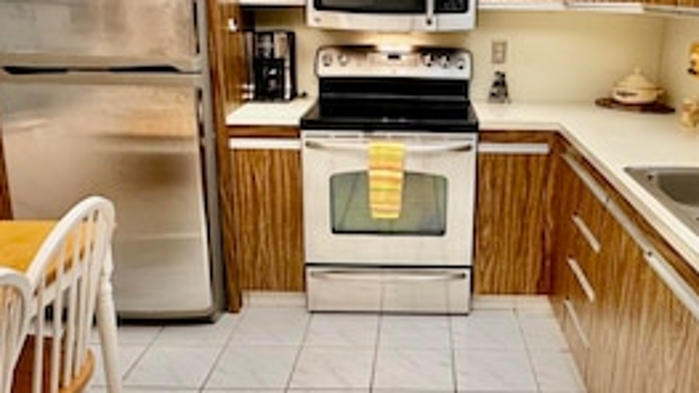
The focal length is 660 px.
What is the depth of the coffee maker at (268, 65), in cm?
325.0
